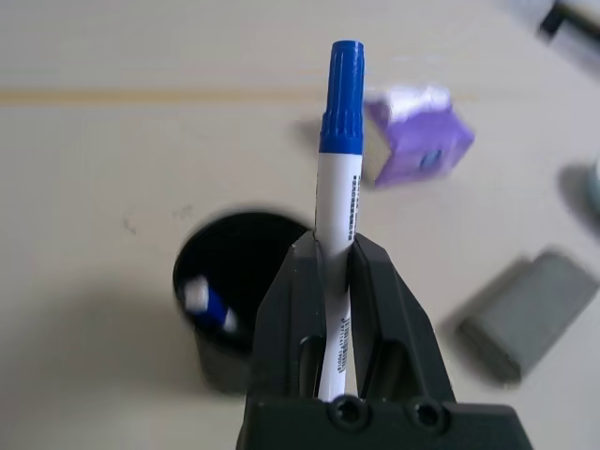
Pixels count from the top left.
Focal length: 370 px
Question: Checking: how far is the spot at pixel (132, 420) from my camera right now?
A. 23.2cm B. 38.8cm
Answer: A.

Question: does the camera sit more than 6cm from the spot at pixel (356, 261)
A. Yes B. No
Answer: A.

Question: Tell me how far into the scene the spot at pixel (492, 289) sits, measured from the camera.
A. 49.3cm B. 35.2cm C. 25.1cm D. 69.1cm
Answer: B.

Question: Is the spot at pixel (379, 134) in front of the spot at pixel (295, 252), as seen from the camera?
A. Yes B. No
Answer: B.

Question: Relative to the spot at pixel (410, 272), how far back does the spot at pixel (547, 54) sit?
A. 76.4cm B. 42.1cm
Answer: B.

